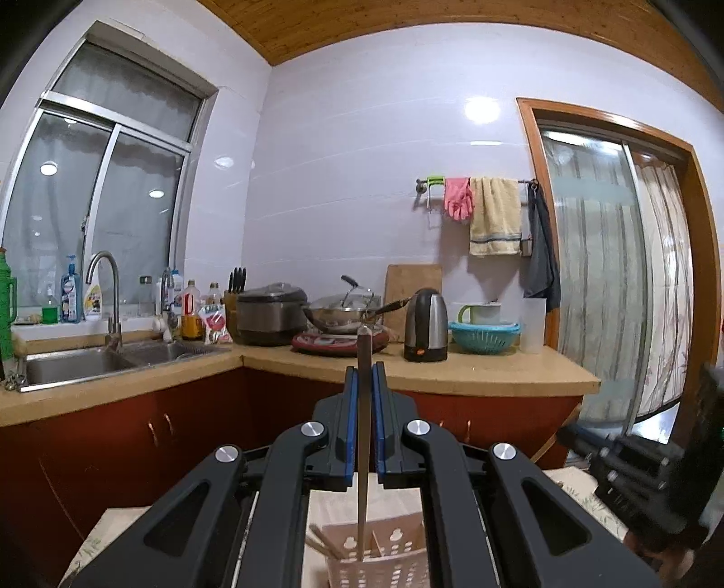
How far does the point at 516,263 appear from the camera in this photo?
3.619 feet

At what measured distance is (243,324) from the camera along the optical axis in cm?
104.3

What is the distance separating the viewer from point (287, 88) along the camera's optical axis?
5.010ft

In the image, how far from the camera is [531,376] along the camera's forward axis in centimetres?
63.6

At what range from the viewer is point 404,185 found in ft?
4.17

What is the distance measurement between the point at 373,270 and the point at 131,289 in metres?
1.26

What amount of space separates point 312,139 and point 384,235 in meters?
0.80

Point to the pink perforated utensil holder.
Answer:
(376, 561)

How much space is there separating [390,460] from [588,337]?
1.67 metres

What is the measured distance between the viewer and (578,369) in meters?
0.64

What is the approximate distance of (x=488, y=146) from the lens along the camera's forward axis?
1.12m

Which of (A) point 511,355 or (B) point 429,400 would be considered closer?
(B) point 429,400

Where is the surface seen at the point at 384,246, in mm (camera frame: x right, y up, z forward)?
(98, 279, 1312)

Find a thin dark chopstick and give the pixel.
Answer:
[363,507]

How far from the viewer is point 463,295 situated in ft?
3.91

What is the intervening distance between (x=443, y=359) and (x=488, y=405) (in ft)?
0.83

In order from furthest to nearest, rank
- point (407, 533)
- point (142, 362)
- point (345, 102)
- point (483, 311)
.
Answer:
point (345, 102)
point (483, 311)
point (142, 362)
point (407, 533)

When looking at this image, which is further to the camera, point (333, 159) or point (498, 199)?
point (333, 159)

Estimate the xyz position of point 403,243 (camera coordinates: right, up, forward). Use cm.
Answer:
(18.8, 28.7, 127.9)
